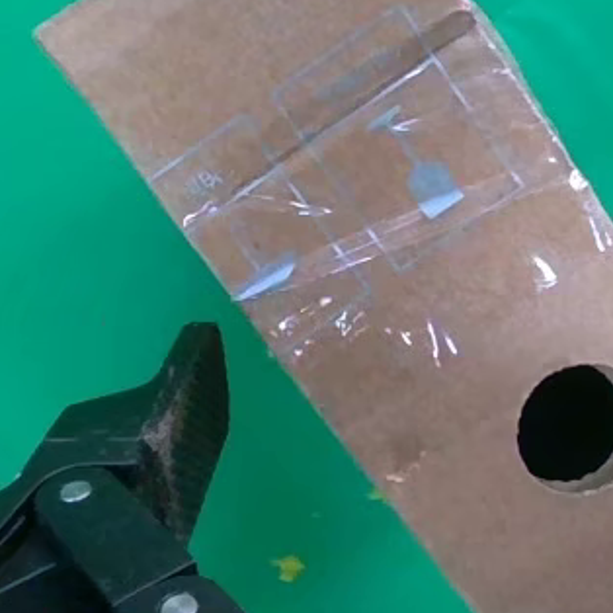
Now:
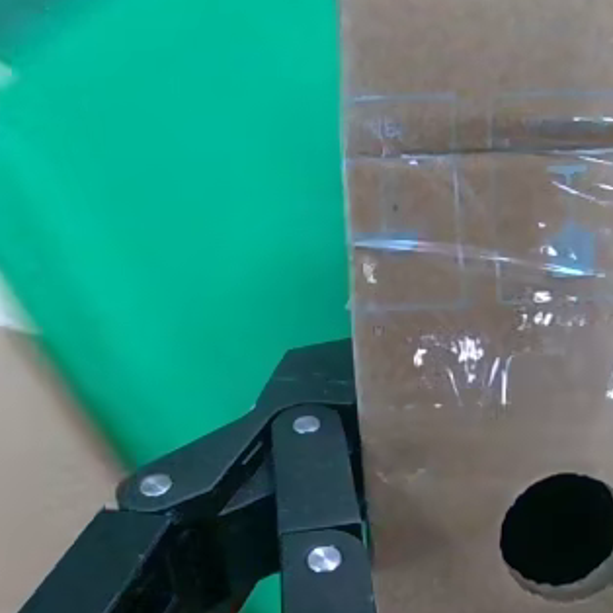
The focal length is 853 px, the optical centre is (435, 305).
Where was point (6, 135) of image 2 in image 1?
out of view
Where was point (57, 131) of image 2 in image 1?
out of view
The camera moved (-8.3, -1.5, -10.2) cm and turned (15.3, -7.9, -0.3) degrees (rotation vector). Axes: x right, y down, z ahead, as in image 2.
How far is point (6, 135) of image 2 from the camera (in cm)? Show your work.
In image 1: out of view, so can't triangulate
Estimated depth ≈ 47.8 cm
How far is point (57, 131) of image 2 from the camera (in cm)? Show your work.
In image 1: out of view, so can't triangulate
Estimated depth ≈ 47.8 cm
